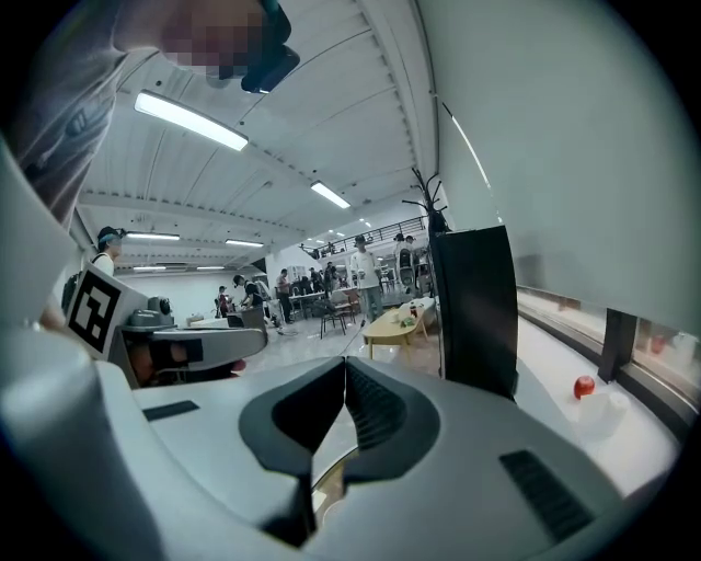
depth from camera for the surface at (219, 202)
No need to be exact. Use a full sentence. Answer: Relative to the camera, the surface at (219, 202) sits at a depth of 246 cm.
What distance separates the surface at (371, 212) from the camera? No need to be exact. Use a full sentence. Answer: The z-distance from the camera to the surface at (371, 212) is 400 cm.
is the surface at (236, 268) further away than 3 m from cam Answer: Yes
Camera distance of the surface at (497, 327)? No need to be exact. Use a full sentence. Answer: The distance from the camera to the surface at (497, 327) is 64 cm.
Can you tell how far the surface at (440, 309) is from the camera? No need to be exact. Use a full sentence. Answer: Along the camera's viewing axis, the surface at (440, 309) is 77 cm out.
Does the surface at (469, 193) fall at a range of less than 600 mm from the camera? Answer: No
